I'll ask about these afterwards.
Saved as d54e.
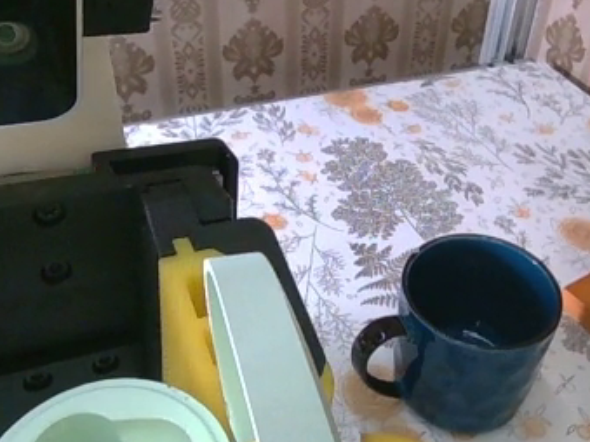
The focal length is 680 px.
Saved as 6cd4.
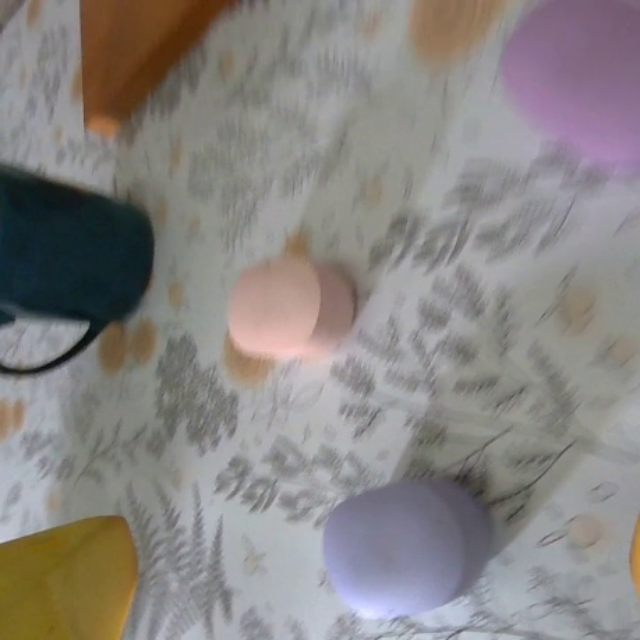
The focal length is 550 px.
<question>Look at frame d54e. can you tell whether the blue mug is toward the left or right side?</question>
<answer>right</answer>
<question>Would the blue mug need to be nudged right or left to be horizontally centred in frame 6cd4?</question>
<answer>right</answer>
